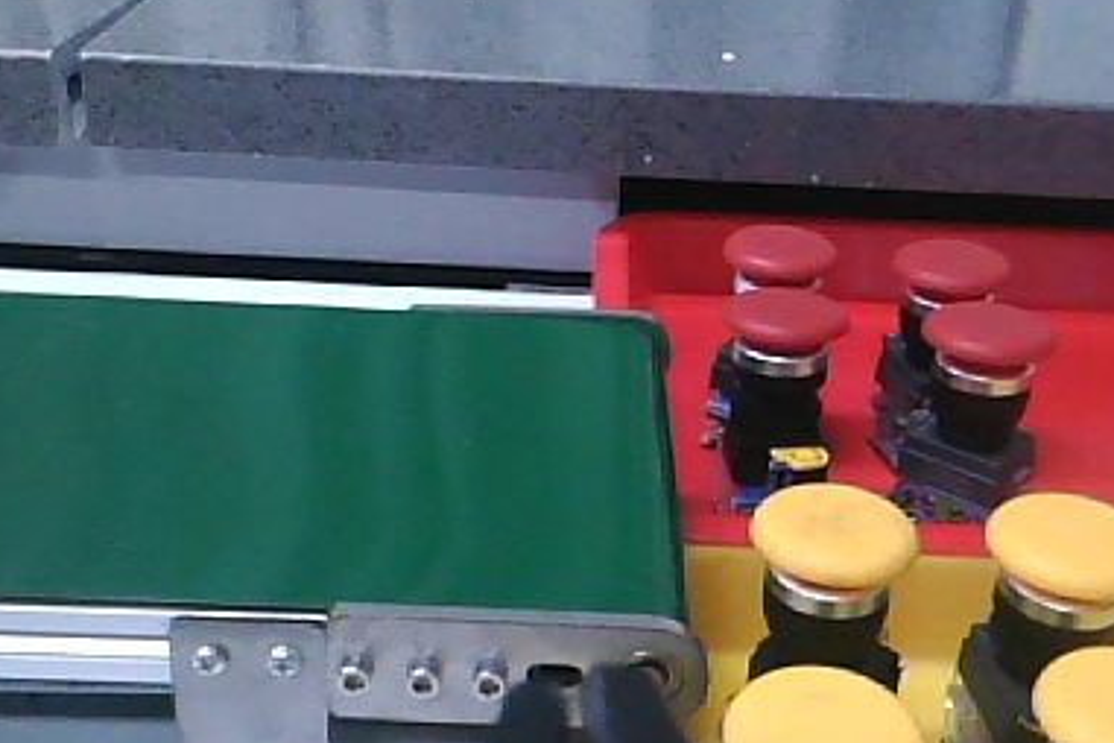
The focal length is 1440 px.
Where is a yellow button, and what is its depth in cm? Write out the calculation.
Pixel: (825, 530)
Endpoints: (752, 536), (916, 536)
Size in pixels = 916 - 752 = 164 px
Real size ~ 3.7 cm
Depth = focal length * real size / size in pixels = 1440 * 3.7 / 164 = 32.5 cm
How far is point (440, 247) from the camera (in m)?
0.621
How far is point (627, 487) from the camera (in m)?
0.356
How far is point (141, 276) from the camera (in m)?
0.620
